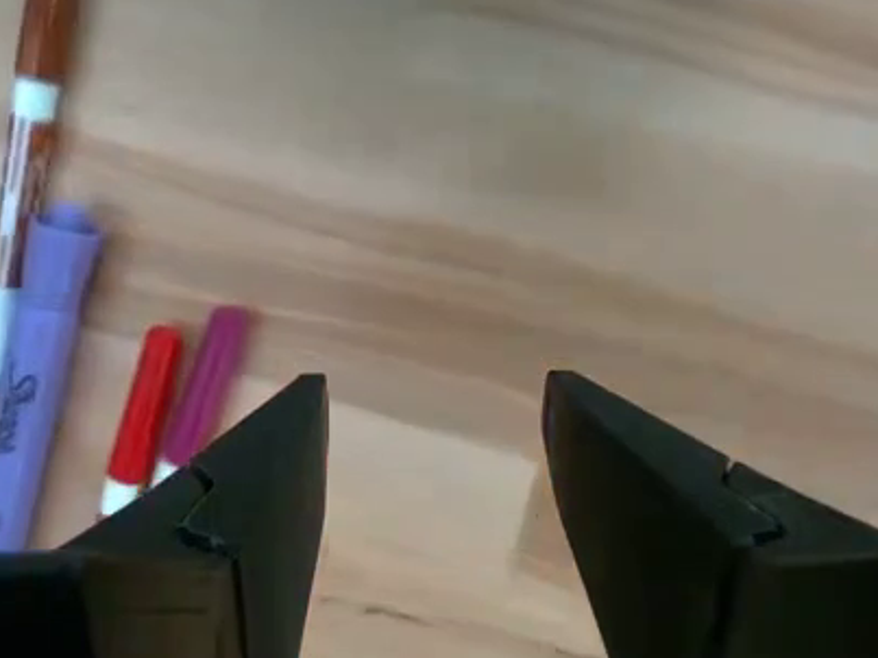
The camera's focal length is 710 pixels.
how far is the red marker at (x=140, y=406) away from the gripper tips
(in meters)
around 0.116 meters
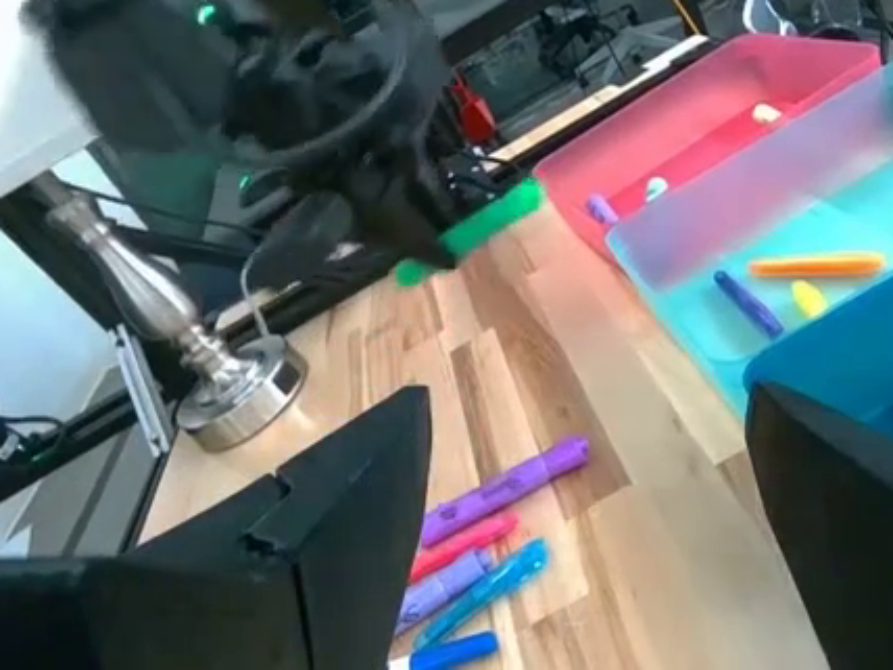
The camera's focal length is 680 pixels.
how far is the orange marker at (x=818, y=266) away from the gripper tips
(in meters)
around 0.370 meters
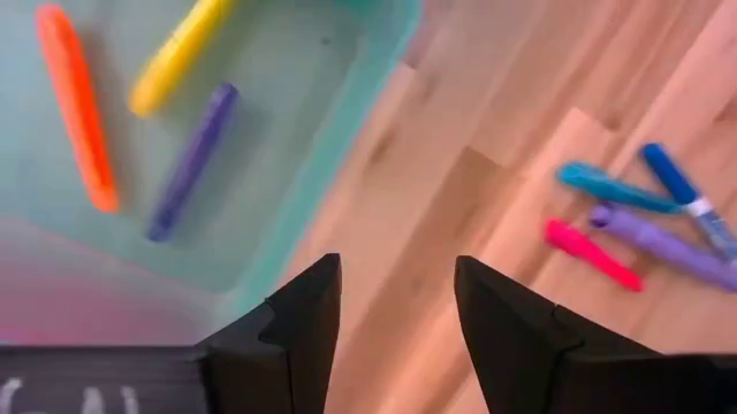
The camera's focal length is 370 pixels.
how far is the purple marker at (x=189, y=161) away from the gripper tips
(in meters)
around 0.127 meters
